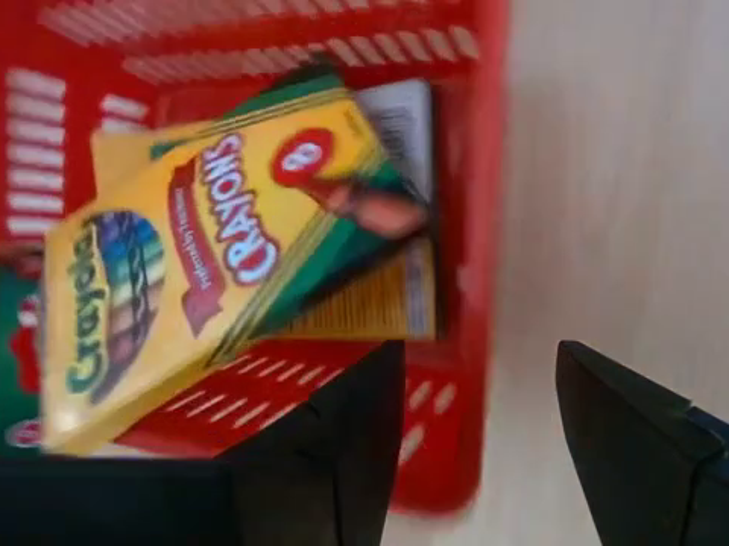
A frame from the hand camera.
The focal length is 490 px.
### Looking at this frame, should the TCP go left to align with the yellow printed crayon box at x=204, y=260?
Yes.

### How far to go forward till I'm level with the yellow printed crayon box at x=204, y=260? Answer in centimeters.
2.0 centimeters.

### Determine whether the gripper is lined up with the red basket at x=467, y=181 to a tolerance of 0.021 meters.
No.

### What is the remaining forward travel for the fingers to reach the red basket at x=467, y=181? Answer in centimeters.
4.8 centimeters.

